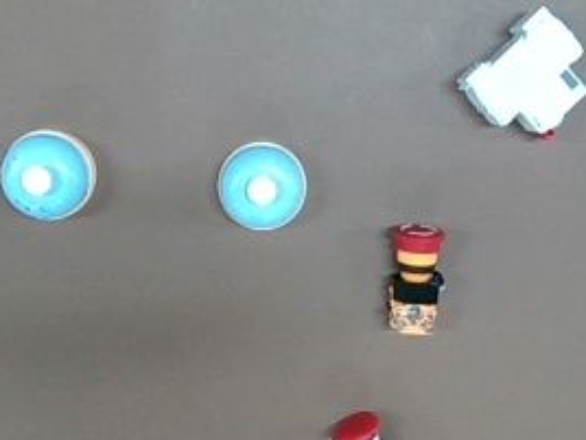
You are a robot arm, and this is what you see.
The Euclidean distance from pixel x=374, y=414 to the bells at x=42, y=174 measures 30.0cm.
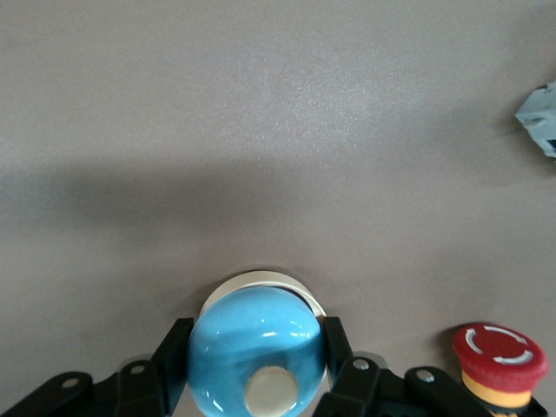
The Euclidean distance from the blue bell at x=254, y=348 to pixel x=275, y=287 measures 2.9cm.
